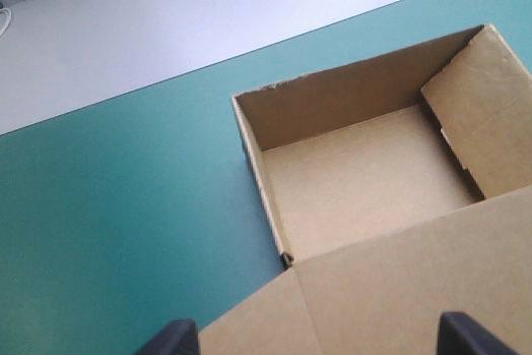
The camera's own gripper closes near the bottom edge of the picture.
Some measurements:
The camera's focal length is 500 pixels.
Operator: How far must the arm move sideways so the gripper is aligned with the box located at column 368, row 183?
A: left 58 millimetres
B: right 58 millimetres
Robot: B
Operator: how far in front of the tool tip is the box located at column 368, row 183, along the approach
A: 260 millimetres
B: 390 millimetres
C: 877 millimetres
D: 585 millimetres
Robot: B
